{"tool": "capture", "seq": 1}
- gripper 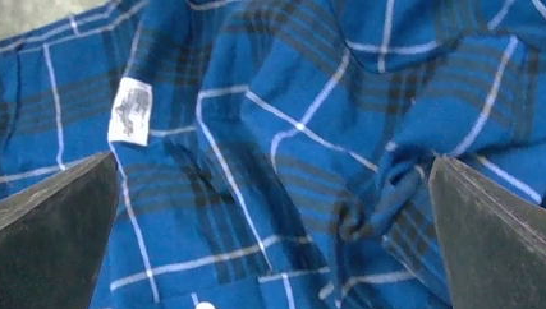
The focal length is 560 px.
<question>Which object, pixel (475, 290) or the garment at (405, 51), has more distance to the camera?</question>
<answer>garment at (405, 51)</answer>
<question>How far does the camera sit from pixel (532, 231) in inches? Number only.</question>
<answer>3.6</answer>
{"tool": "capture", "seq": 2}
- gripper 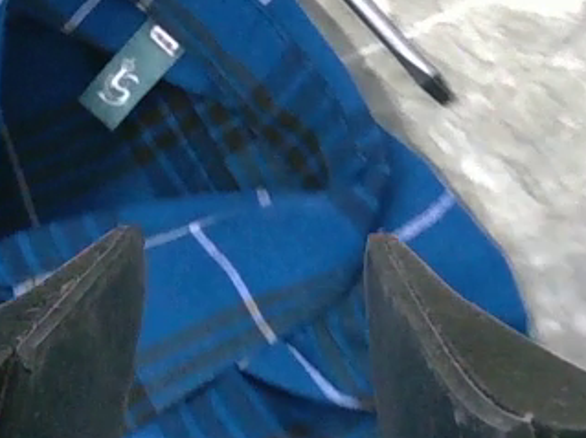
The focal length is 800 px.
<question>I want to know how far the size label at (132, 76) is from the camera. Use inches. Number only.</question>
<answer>9.9</answer>
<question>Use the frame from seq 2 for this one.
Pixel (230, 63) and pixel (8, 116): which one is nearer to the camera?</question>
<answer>pixel (230, 63)</answer>
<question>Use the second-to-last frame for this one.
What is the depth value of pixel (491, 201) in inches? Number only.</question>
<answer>4.2</answer>
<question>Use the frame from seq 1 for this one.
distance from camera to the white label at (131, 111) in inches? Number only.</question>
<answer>15.0</answer>
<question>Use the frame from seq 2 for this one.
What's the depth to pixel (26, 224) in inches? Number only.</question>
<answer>10.7</answer>
